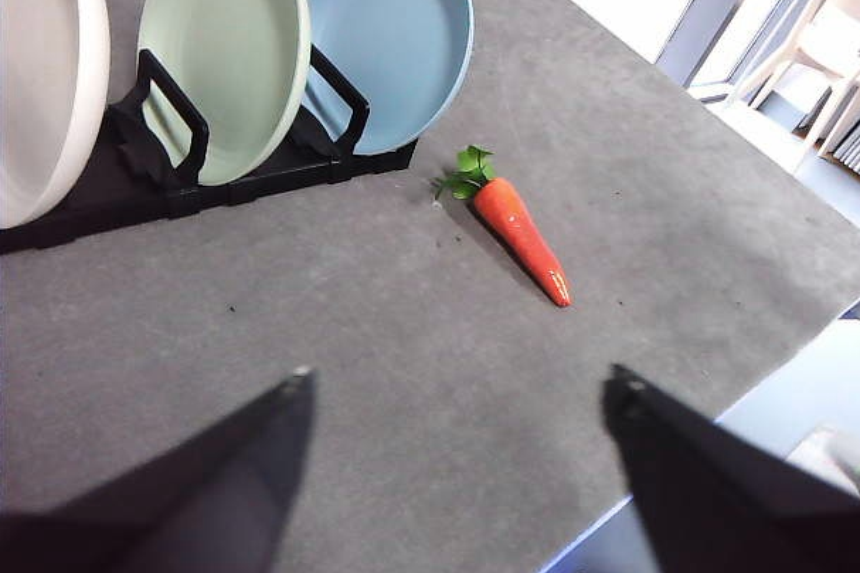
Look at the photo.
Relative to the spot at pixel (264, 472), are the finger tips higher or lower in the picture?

In the picture, the finger tips appear higher than the spot at pixel (264, 472).

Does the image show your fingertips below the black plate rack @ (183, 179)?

Yes.

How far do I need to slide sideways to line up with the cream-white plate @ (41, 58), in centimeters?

Close to 27.1 cm to the left.

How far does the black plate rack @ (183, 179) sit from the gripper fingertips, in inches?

Estimated at 16.6 in.

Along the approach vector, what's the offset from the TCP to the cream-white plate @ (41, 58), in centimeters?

Estimated 32.0 cm.

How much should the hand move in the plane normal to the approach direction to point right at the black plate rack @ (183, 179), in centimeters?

It's 21.1 cm to the left and 4.4 cm down.

